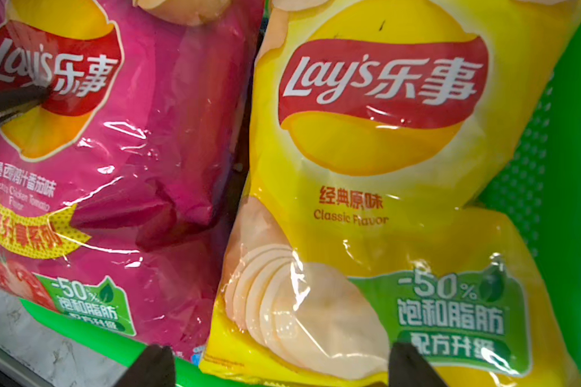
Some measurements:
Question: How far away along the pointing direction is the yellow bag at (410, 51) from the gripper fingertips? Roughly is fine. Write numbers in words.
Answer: three inches

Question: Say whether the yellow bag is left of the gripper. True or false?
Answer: false

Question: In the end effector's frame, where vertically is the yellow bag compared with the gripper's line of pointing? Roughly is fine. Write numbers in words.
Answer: up: two inches

